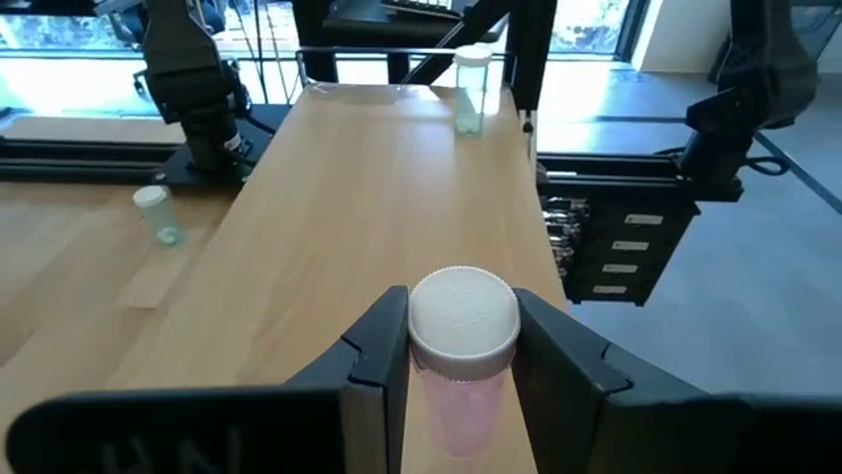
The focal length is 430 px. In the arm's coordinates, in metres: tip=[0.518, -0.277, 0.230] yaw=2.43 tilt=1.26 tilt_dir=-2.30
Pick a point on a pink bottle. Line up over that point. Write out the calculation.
Pink bottle: at (462, 356)
Spot straight below the gripper: (464, 315)
Offset right in the picture: about -0.002 m
Offset up in the picture: about -0.018 m
Picture right, in the arm's axes = (cos(yaw), sin(yaw)) = (cos(2.43), sin(2.43)) = (-0.757, 0.653)
Picture up, in the arm's axes = (-sin(yaw), cos(yaw)) = (-0.653, -0.757)
Move = offset right * picture right + offset up * picture up = -0.002 * (-0.757, 0.653) + (-0.018) * (-0.653, -0.757) = (0.013, 0.012) m
Goal = tip + move = (0.518, -0.277) + (0.013, 0.012) = (0.531, -0.265) m
Distance to move = sqrt(0.013^2 + 0.012^2) = 0.018 m
Lined up before the move (within 0.02 m)? 0.018 < 0.02, so yes
